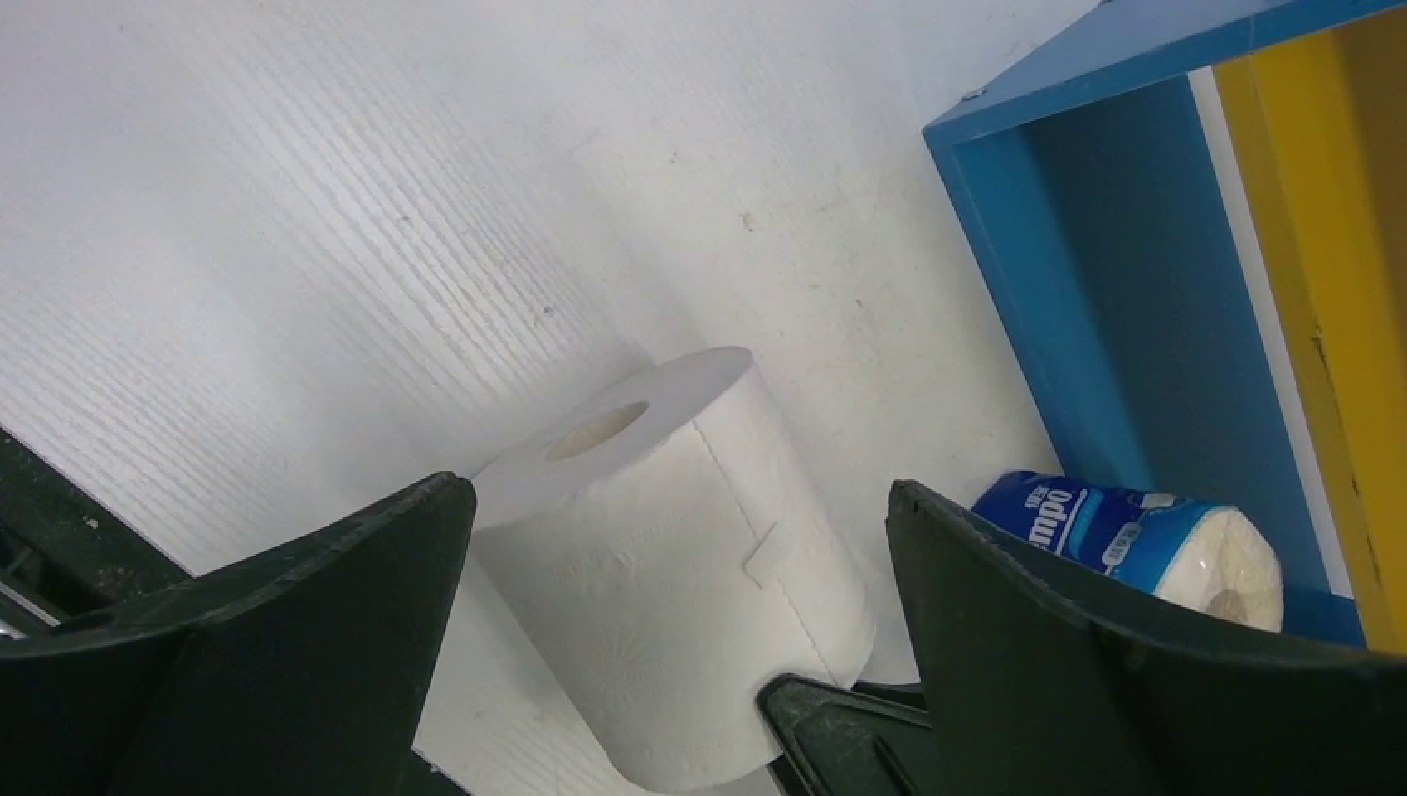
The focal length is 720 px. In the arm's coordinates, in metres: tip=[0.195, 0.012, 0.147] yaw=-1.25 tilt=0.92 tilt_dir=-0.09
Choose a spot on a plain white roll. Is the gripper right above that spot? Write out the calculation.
Plain white roll: pixel (661, 551)
Where the gripper would land: (598, 459)
Error right in the picture ≈ 0.014 m
Error up in the picture ≈ -0.025 m
Picture right, in the arm's axes = (cos(yaw), sin(yaw)) = (cos(-1.25), sin(-1.25)) = (0.315, -0.949)
Picture up, in the arm's axes = (-sin(yaw), cos(yaw)) = (0.949, 0.315)
Move = error right · picture right + error up · picture up = 0.014 · (0.315, -0.949) + (-0.025) · (0.949, 0.315) = (-0.019, -0.021) m
Goal = tip + move = (0.195, 0.012) + (-0.019, -0.021) = (0.176, -0.009) m
Distance to move = √((-0.019)² + (-0.021)²) = 0.028 m
Lined up (within 0.02 m)? 0.028 ≥ 0.02, so no
